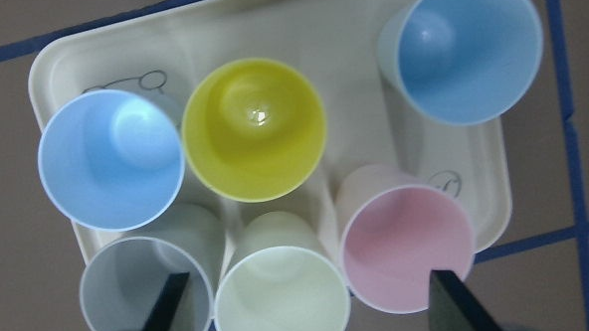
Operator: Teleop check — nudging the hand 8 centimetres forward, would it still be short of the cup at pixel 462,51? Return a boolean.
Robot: True
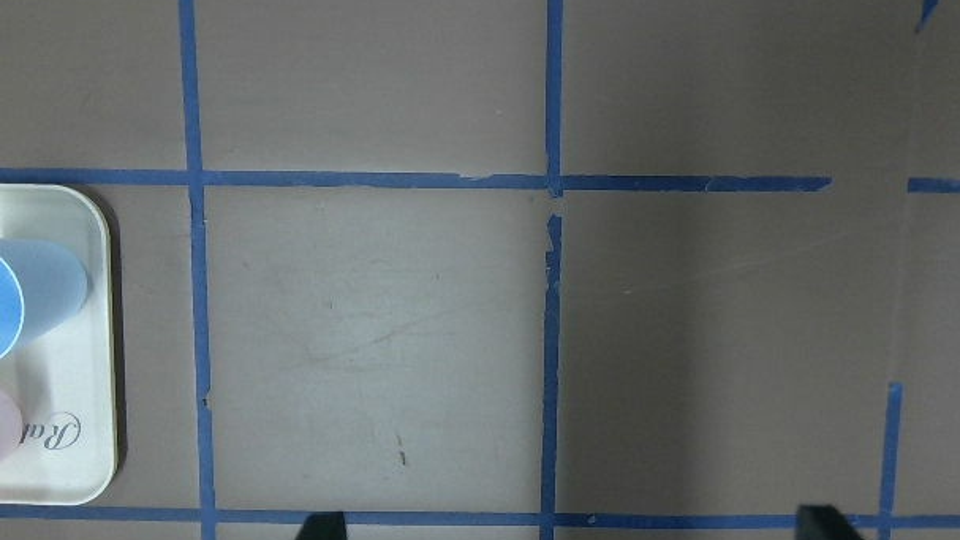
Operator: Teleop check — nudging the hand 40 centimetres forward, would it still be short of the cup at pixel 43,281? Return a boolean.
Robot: False
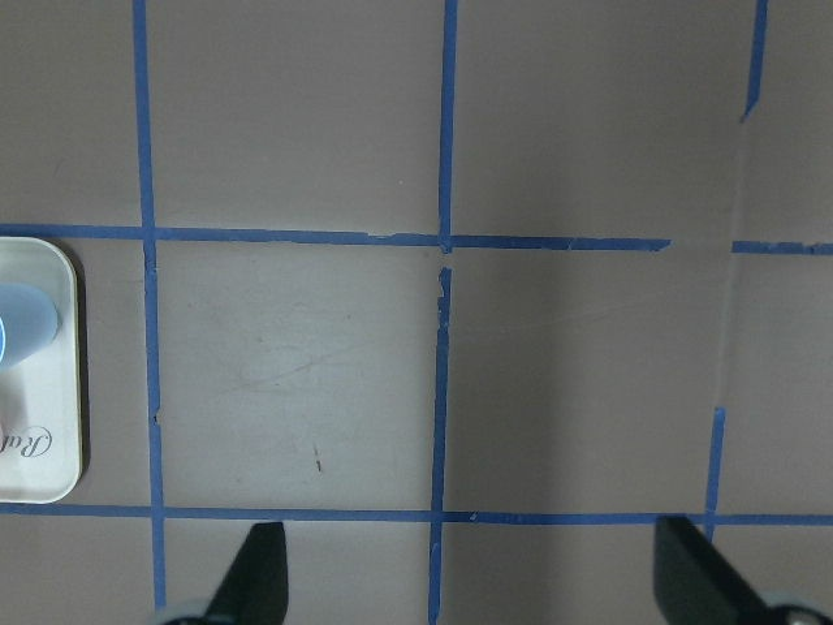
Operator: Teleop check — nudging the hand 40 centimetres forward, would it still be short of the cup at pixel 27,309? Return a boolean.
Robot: False
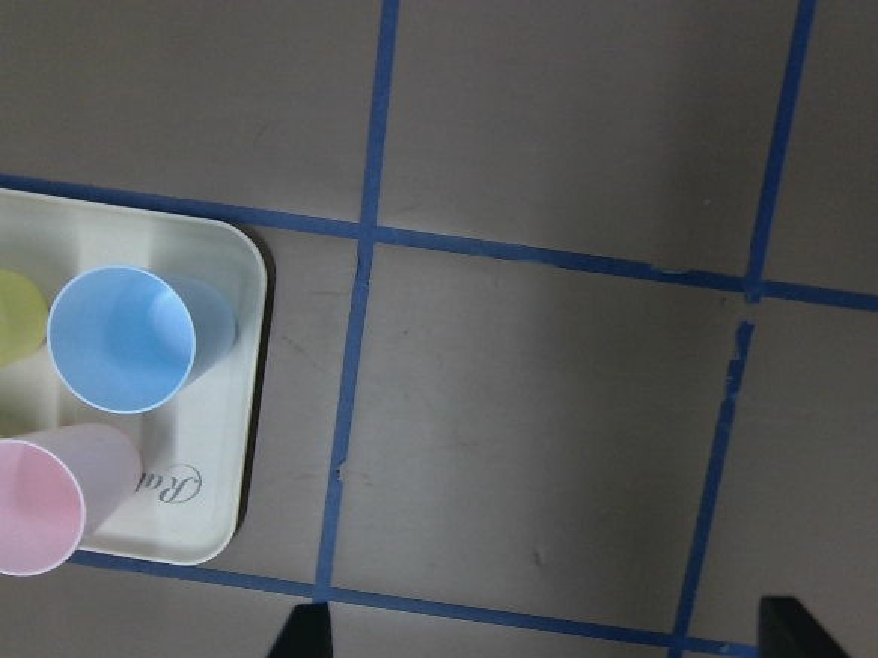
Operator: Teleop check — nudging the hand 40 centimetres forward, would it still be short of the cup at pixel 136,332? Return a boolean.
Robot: False
